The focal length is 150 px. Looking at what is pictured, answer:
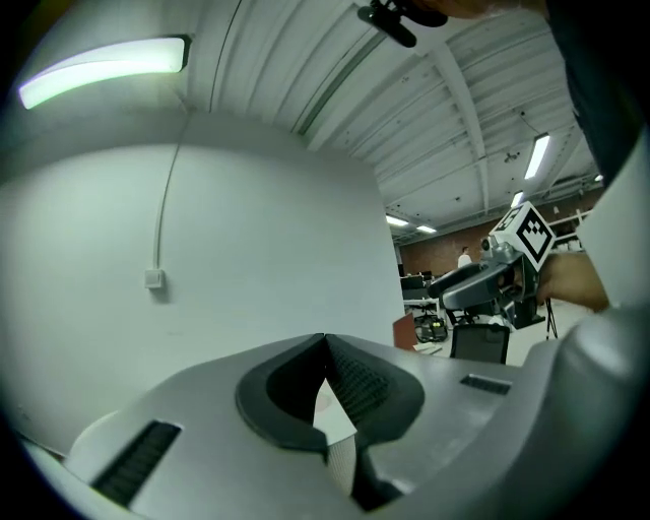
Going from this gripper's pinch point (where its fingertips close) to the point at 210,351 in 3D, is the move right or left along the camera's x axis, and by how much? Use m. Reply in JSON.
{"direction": "left", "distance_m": 0.555}

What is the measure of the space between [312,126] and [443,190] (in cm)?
276.2

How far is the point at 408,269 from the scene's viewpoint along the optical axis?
563.8 cm

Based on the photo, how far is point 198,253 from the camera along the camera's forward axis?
24.83 inches

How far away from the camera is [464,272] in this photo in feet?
0.675

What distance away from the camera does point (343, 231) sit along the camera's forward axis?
1.207 metres

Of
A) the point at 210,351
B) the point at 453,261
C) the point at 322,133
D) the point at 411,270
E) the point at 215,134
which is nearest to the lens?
the point at 210,351

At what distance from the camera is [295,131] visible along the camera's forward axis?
1.132 meters

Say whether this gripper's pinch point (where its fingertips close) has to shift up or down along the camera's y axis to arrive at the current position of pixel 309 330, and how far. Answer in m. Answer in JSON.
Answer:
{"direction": "down", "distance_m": 0.378}

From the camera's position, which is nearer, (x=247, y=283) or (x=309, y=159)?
(x=247, y=283)

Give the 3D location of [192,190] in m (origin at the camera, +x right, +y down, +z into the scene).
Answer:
(-0.722, -0.382, 0.639)

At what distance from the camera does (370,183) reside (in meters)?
1.608

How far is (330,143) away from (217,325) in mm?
1773

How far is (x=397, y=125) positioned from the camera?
3.740 feet

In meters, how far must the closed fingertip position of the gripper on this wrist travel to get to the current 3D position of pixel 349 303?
1.047

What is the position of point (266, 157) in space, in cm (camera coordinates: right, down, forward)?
(-41.5, -72.9, 93.2)

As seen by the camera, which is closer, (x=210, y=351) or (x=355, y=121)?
(x=210, y=351)

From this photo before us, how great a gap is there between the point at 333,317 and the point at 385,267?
758 millimetres

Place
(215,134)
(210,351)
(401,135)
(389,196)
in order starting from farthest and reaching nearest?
1. (389,196)
2. (401,135)
3. (215,134)
4. (210,351)

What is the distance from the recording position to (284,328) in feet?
2.660

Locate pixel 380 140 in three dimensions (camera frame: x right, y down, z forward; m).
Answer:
(0.590, -1.283, 1.345)

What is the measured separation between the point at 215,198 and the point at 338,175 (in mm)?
1052

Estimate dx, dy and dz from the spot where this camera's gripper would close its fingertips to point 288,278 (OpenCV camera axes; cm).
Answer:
(-22.0, 5.4, 77.3)

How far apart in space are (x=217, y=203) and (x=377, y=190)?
63.42 inches

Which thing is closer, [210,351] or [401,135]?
[210,351]

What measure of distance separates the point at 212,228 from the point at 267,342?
2.207 ft

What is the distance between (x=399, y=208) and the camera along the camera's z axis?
10.402 ft
